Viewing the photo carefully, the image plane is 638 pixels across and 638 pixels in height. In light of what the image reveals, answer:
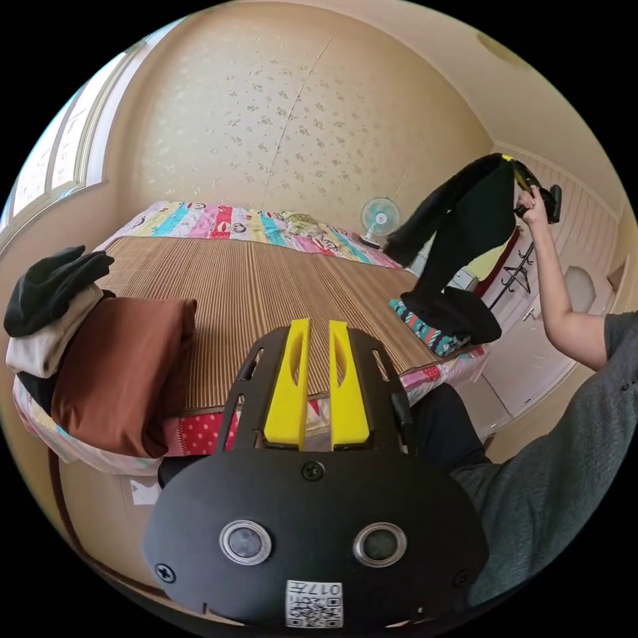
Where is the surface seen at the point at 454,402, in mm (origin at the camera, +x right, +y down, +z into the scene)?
(528, 305, 598)

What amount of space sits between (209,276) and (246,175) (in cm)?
130.1

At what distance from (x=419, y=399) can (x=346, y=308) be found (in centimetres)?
48.7

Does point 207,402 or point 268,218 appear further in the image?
point 268,218

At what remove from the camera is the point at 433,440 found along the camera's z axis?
51.9 cm

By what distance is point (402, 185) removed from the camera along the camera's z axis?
1741mm

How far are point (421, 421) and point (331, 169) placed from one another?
2068mm

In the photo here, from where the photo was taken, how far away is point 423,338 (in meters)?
0.81

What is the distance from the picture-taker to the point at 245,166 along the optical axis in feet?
3.92

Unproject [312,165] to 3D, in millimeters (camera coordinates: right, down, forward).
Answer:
(-87, -1488, 1366)

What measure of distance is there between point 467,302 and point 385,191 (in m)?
1.64

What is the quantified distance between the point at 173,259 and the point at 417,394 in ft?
3.71

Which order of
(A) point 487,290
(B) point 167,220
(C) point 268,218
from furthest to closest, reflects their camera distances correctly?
1. (A) point 487,290
2. (C) point 268,218
3. (B) point 167,220

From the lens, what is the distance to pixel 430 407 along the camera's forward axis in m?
0.62

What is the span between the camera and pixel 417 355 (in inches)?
27.91

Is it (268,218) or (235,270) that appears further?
(268,218)

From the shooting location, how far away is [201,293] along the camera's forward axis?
0.56 meters

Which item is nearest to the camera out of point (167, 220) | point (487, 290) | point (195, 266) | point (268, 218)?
point (195, 266)

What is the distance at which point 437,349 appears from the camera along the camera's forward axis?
0.76 metres

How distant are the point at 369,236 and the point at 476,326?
1463mm

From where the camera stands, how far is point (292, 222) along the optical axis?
1.43m

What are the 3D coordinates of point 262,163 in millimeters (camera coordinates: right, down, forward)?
(-517, -1415, 1222)

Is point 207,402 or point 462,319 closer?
point 207,402
